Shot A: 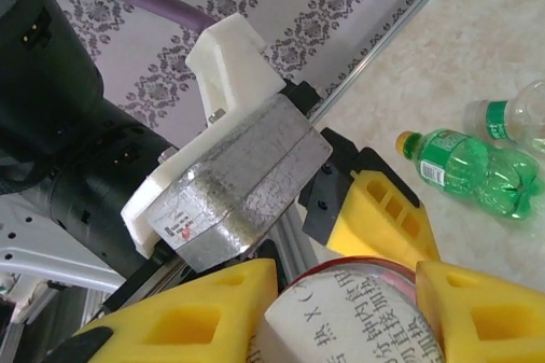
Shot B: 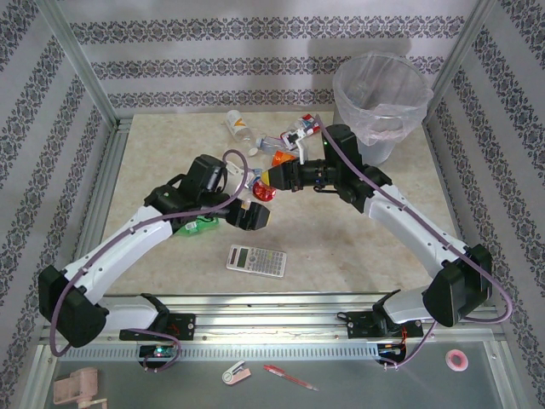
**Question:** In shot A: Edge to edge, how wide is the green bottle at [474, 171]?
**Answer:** 58 millimeters

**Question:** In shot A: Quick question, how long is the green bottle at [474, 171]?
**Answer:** 145 millimeters

